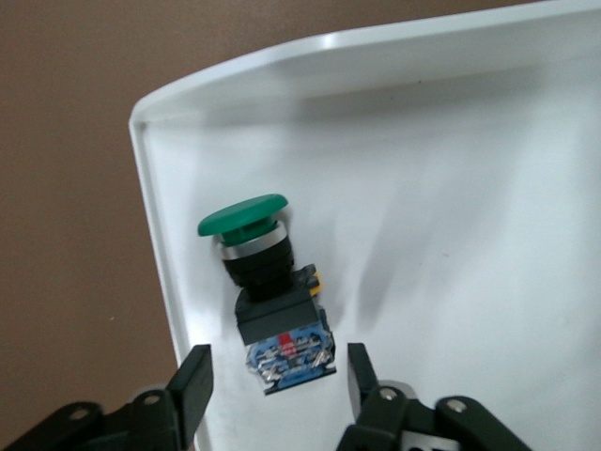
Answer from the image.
Prompt: Camera distance of the spot at (10, 267)?
Response: 0.247m

Prompt: The spot at (150, 237) from the spot at (194, 305), distance?
Response: 0.056m

Prompt: Need depth of the spot at (51, 378) from the camera.
Response: 0.261m

Prompt: How far away does the spot at (342, 174) sit from the point where this was shot?
Response: 0.233m

Prompt: How far is the spot at (130, 101) from where the picture was taken?
Response: 0.235m

Prompt: Estimate how far the spot at (342, 174) lies from the spot at (51, 378) in the physical scene.
Response: 0.254m

Prompt: Tell me the distance from the viewpoint to the spot at (150, 237).
Response: 0.248m

Prompt: In this picture, how far from the camera is the spot at (194, 305)?
Response: 0.250m

